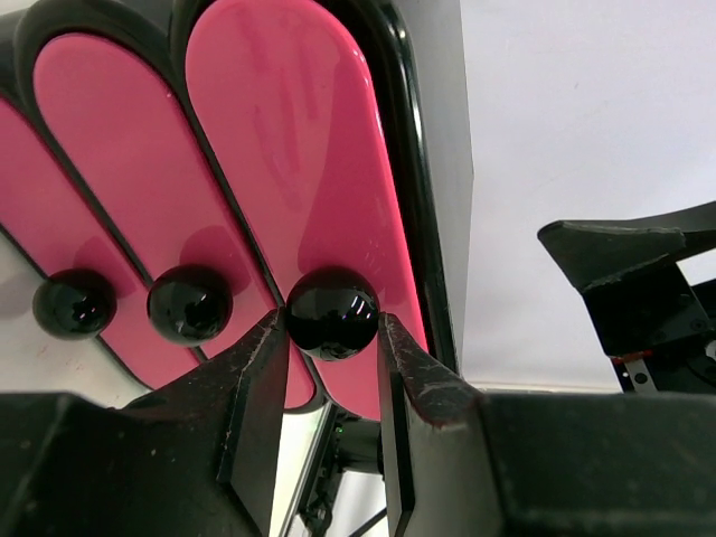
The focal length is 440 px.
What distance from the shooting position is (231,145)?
126 millimetres

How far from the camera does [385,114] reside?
0.112m

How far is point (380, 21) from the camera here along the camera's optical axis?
100mm

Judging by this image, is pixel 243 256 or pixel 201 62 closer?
pixel 201 62

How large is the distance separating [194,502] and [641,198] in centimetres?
64.4

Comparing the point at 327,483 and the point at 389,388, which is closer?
the point at 389,388

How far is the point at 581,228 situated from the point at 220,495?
198 mm

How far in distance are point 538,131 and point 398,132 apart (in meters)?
0.499

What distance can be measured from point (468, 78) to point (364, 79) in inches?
18.82

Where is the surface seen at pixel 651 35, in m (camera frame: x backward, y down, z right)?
(-0.454, -0.248, 0.315)

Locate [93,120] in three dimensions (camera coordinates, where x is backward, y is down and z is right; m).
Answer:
(-0.133, -0.047, -0.078)

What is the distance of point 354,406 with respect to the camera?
0.669 ft

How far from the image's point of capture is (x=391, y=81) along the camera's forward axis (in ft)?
0.350

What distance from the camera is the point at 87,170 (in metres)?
0.148

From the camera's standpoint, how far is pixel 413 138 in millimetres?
116

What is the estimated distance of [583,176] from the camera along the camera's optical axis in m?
0.559

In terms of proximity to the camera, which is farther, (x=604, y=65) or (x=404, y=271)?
(x=604, y=65)
